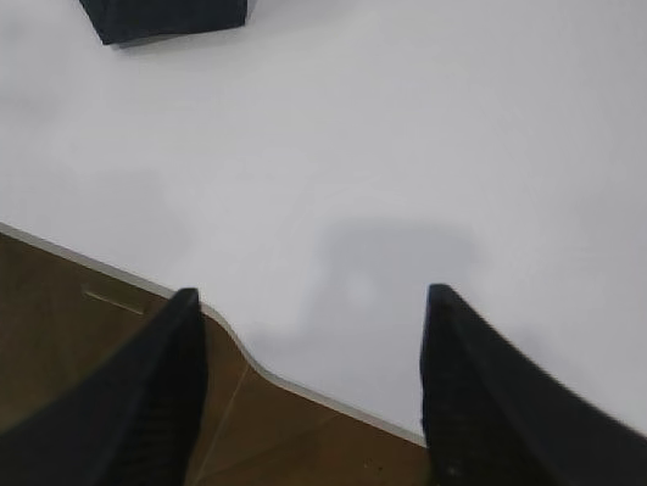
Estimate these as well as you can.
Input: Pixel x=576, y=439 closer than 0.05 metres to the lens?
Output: No
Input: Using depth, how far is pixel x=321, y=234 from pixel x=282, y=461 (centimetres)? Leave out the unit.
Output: 84
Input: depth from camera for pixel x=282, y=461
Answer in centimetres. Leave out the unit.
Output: 113
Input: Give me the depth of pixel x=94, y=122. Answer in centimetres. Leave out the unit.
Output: 43
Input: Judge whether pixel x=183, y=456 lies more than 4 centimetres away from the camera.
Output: Yes
